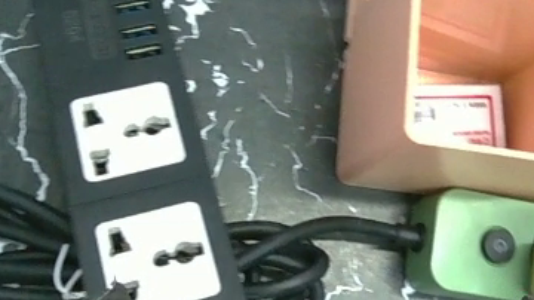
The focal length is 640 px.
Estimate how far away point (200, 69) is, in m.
0.29
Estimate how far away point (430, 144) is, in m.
0.22
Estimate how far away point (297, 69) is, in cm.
29.8
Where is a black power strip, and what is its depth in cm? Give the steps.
Location: (143, 205)
Opposite edges: (64, 185), (203, 147)
Apparent span = √((203 - 64)² + (185 - 147)²) = 144 px
Real span ≈ 4.8 cm
Depth = focal length · real span / apparent span = 640 · 4.8 / 144 = 21.3 cm
